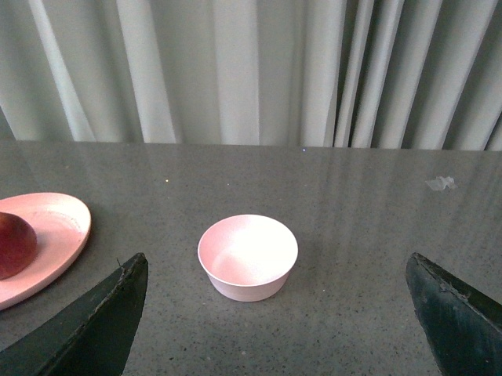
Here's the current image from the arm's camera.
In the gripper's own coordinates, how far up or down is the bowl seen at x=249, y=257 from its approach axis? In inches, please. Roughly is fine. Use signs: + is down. 9
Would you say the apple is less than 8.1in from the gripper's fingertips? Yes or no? No
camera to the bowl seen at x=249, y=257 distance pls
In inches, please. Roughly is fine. 17
